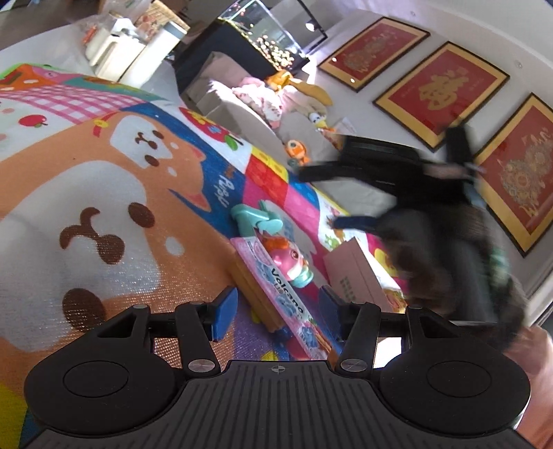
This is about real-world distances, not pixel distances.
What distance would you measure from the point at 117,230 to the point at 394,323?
0.498ft

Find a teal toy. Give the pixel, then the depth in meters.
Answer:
(254, 216), 0.271 meters

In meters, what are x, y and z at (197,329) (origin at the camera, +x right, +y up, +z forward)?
(-0.027, -0.033, 0.078)

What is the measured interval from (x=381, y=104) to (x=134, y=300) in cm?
206.6

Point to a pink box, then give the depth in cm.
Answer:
[277,294], 19.4 cm

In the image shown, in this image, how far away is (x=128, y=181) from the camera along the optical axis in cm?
16.9

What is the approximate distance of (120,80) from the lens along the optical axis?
0.489 metres

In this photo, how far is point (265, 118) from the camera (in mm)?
1828

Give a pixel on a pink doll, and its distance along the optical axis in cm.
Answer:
(292,259), 23.9 cm

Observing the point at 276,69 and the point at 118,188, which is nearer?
the point at 118,188

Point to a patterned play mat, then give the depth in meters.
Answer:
(104,173), 0.153 meters

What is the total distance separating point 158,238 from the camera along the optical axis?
16.1 centimetres

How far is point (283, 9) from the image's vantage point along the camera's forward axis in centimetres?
248.7

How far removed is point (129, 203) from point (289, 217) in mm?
293

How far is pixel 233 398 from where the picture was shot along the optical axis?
0.049 metres

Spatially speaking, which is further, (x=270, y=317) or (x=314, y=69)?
(x=314, y=69)

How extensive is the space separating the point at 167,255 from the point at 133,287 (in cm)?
4.2

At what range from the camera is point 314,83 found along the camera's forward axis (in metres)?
2.190

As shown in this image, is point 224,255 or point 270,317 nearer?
point 270,317

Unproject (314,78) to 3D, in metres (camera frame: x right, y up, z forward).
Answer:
(0.349, 1.455, 2.202)

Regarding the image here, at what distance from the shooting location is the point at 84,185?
0.428 ft
